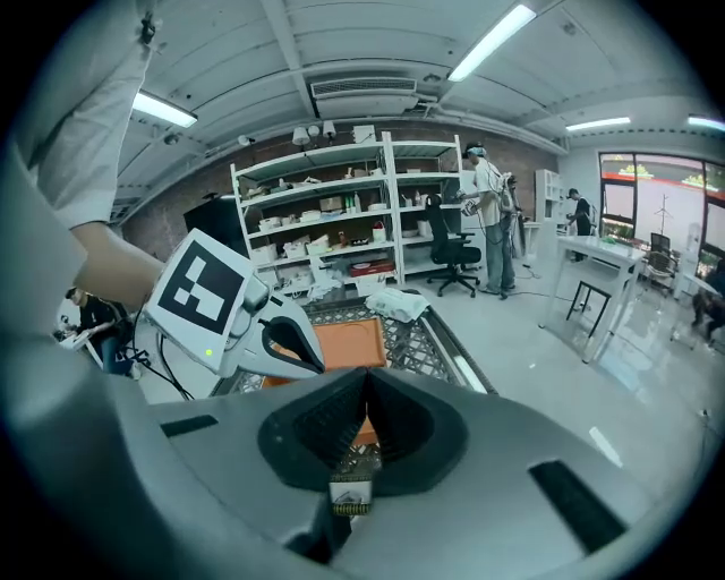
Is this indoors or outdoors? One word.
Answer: Indoors
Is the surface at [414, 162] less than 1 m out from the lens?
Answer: No
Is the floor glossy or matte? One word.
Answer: Glossy
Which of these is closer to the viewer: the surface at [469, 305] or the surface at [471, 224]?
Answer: Should be the surface at [469, 305].
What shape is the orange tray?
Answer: Rectangular with rounded corners
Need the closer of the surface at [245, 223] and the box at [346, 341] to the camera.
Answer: The box at [346, 341] sits closer.
